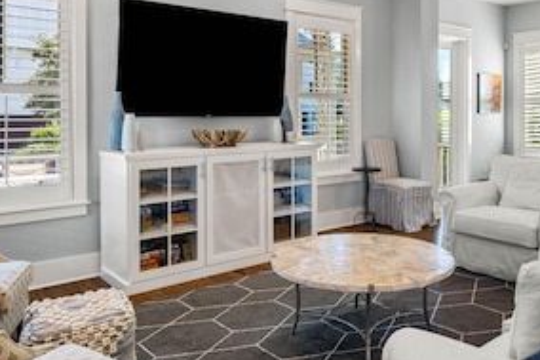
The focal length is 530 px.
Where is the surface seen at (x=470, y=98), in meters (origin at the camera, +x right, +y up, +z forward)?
(2.91, 1.19, 7.32)

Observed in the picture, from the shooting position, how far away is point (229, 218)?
4409mm

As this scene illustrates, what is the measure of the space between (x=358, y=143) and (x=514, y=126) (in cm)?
329

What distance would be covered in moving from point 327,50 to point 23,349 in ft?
14.2

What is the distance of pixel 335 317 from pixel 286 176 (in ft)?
5.57

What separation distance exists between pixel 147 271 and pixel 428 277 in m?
2.17

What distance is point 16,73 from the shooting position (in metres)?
3.85

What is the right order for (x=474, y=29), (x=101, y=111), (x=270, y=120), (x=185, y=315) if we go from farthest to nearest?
(x=474, y=29) → (x=270, y=120) → (x=101, y=111) → (x=185, y=315)

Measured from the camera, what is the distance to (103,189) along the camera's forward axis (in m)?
4.22

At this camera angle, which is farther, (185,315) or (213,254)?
(213,254)

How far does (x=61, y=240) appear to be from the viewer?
13.8 feet

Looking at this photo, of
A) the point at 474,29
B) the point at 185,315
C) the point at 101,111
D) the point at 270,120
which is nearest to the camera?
the point at 185,315

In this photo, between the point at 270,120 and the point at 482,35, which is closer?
the point at 270,120

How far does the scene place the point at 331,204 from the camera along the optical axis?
587 centimetres

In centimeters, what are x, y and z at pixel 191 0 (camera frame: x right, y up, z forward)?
(-67, 157, 455)

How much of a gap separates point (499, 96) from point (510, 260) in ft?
15.0

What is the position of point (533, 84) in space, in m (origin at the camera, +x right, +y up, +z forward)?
(3.92, 1.42, 7.44)

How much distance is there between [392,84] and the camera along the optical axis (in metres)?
6.13

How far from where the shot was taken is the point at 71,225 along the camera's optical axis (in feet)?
13.8

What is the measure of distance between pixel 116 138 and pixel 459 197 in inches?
107

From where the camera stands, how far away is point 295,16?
17.1 feet

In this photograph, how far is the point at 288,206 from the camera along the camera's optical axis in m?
4.89

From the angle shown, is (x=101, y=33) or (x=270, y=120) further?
(x=270, y=120)
